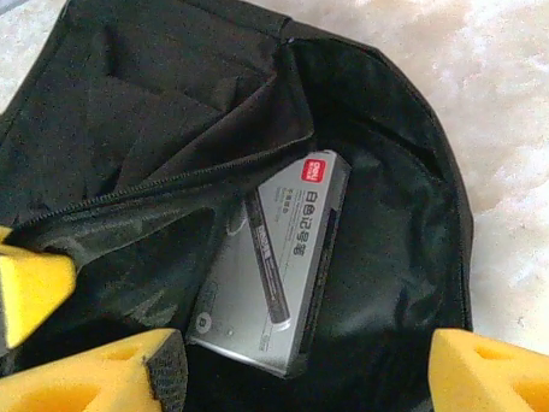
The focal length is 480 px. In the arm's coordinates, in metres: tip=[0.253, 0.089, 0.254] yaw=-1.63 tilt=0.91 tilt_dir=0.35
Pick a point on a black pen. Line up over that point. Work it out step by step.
Black pen: pixel (267, 253)
Going straight down, the gripper lands at: (480, 348)
Offset right in the picture ≈ -0.123 m
Offset up in the picture ≈ 0.063 m
Picture right, in the arm's axes = (cos(yaw), sin(yaw)) = (cos(-1.63), sin(-1.63)) = (-0.059, -0.998)
Picture up, in the arm's axes = (-sin(yaw), cos(yaw)) = (0.998, -0.059)
Move = offset right × picture right + offset up × picture up = -0.123 × (-0.059, -0.998) + 0.063 × (0.998, -0.059) = (0.070, 0.119) m
Target = tip + move = (0.253, 0.089) + (0.070, 0.119) = (0.323, 0.208) m
Distance to move = √(0.070² + 0.119²) = 0.138 m
Lined up before moving (within 0.02 m)? 0.138 ≥ 0.02, so no
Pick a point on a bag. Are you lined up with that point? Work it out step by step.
Bag: pixel (400, 241)
Going straight down, the gripper lands at: (480, 348)
Offset right in the picture ≈ -0.041 m
Offset up in the picture ≈ 0.070 m
Picture right, in the arm's axes = (cos(yaw), sin(yaw)) = (cos(-1.63), sin(-1.63)) = (-0.059, -0.998)
Picture up, in the arm's axes = (-sin(yaw), cos(yaw)) = (0.998, -0.059)
Move = offset right × picture right + offset up × picture up = -0.041 × (-0.059, -0.998) + 0.070 × (0.998, -0.059) = (0.072, 0.037) m
Target = tip + move = (0.253, 0.089) + (0.072, 0.037) = (0.325, 0.126) m
Distance to move = √(0.072² + 0.037²) = 0.081 m
Lined up (within 0.02 m)? 0.081 ≥ 0.02, so no
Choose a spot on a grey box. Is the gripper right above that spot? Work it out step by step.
Grey box: pixel (279, 289)
Going straight down, the gripper lands at: (480, 348)
Offset right in the picture ≈ -0.114 m
Offset up in the picture ≈ 0.038 m
Picture right, in the arm's axes = (cos(yaw), sin(yaw)) = (cos(-1.63), sin(-1.63)) = (-0.059, -0.998)
Picture up, in the arm's axes = (-sin(yaw), cos(yaw)) = (0.998, -0.059)
Move = offset right × picture right + offset up × picture up = -0.114 × (-0.059, -0.998) + 0.038 × (0.998, -0.059) = (0.045, 0.112) m
Target = tip + move = (0.253, 0.089) + (0.045, 0.112) = (0.298, 0.201) m
Distance to move = √(0.045² + 0.112²) = 0.121 m
Lined up (within 0.02 m)? 0.121 ≥ 0.02, so no
